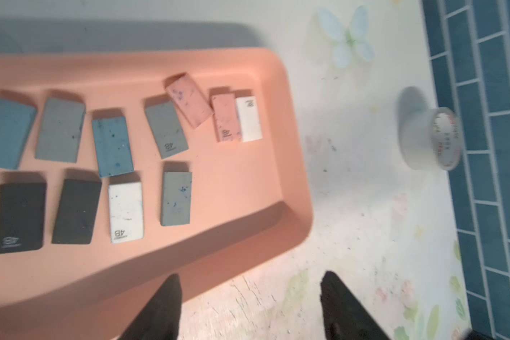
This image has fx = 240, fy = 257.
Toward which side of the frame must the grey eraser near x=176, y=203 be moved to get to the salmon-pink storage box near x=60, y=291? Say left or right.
Left.

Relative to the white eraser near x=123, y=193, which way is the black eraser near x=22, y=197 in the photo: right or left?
Left.

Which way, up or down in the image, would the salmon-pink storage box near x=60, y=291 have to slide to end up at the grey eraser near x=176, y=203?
Up.

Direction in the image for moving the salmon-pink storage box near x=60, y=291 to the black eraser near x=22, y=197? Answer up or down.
Up.

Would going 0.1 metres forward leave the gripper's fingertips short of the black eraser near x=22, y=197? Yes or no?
No.

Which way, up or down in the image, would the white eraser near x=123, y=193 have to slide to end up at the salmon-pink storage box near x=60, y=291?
Down.

